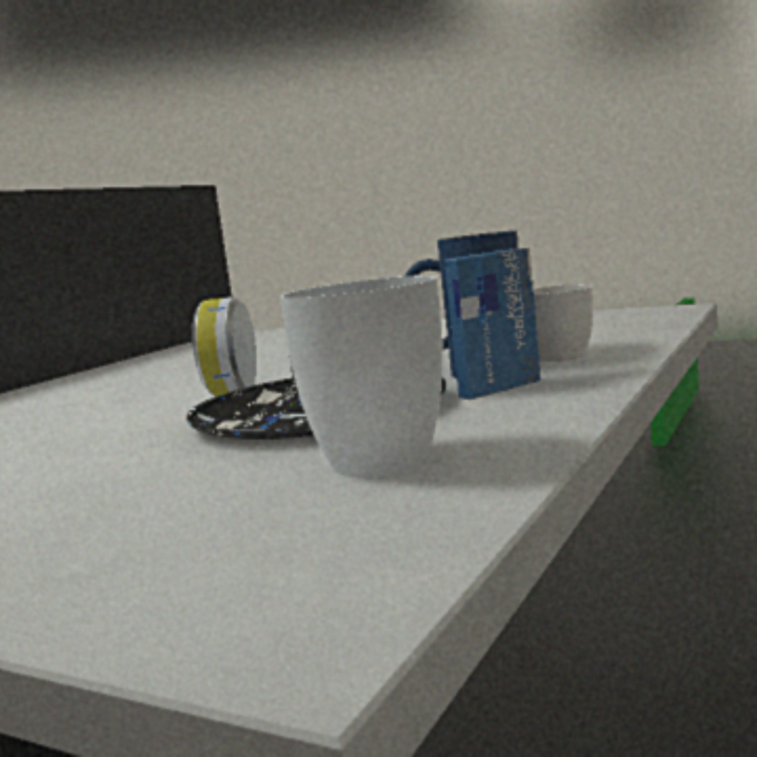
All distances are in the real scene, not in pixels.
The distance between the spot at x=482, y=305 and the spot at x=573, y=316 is 5.0 inches.
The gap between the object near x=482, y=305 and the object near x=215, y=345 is 7.6 inches.
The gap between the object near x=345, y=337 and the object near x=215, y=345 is 8.4 inches.
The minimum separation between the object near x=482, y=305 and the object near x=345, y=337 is 4.2 inches.
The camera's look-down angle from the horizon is 10 deg.
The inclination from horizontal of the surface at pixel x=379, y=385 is 83 deg.
